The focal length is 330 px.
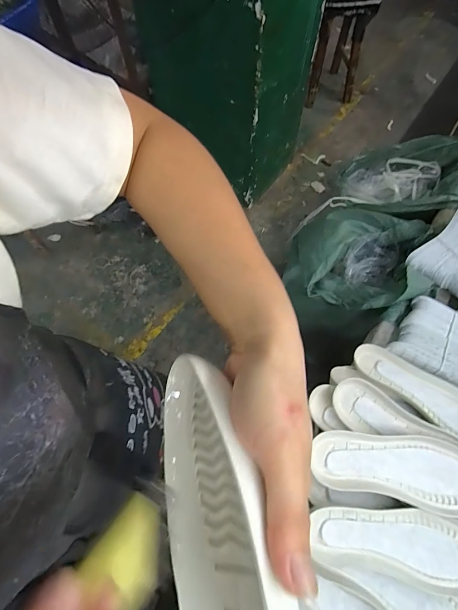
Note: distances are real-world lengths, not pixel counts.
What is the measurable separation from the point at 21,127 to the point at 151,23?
4.174 ft

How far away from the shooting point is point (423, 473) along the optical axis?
19.72 inches

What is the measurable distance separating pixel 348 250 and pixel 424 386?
0.430 meters

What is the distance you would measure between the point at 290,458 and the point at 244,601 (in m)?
0.092

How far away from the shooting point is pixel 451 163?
938 mm

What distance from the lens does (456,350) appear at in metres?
0.600

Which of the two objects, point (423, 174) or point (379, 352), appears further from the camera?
point (423, 174)

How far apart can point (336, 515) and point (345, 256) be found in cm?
62.0

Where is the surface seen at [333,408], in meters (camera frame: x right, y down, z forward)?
(0.175, 0.170, 0.557)

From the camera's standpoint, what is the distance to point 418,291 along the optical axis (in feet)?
2.197

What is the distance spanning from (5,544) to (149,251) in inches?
54.06

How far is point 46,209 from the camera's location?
0.239 meters

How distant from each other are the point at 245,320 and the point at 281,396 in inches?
2.26

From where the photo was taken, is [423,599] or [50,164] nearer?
[50,164]

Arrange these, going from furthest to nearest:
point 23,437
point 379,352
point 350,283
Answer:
1. point 350,283
2. point 379,352
3. point 23,437

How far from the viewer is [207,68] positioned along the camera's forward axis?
111.8 cm

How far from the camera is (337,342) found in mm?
871

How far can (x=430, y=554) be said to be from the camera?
1.558 ft

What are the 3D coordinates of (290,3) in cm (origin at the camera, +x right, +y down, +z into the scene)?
(16.8, -82.6, 85.5)

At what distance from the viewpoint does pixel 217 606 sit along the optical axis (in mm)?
205

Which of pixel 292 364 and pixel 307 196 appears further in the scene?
pixel 307 196

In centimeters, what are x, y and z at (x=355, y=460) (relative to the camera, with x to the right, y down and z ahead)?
(19.2, 23.4, 51.3)

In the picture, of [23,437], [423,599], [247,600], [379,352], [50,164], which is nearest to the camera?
[247,600]
